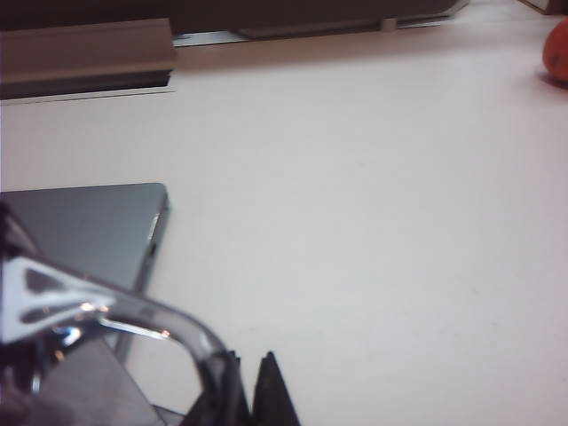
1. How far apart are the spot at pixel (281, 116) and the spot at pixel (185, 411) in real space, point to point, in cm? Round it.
31 centimetres
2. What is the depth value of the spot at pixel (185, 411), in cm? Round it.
21 centimetres
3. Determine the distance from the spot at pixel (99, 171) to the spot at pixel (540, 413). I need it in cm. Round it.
38 centimetres
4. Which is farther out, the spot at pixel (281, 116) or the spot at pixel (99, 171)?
the spot at pixel (281, 116)
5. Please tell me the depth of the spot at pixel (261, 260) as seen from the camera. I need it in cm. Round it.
29 centimetres
